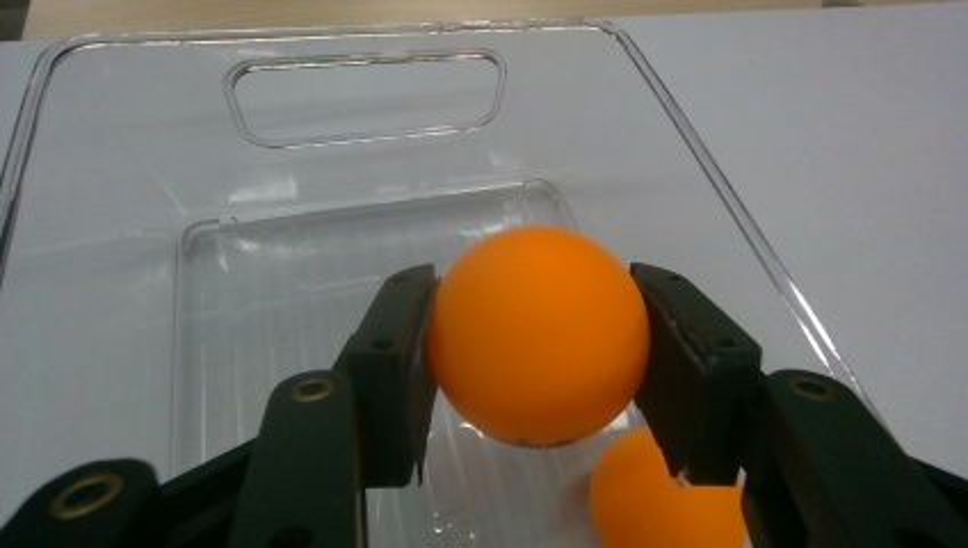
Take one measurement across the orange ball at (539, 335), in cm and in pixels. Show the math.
True span ~ 3.3 cm
Endpoints: (518, 444), (561, 229)
Apparent span = sqrt((561 - 518)**2 + (444 - 229)**2) = 219 px
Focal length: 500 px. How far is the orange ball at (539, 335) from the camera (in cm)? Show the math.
Distance = focal length * true span / apparent span = 500 * 3.3 / 219 = 7.5 cm
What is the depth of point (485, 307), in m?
0.07
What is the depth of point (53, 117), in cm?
12.4
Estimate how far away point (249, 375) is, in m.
0.17
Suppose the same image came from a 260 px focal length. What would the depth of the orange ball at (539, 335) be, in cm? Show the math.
Distance = focal length * true span / apparent span = 260 * 3.3 / 219 = 3.9 cm
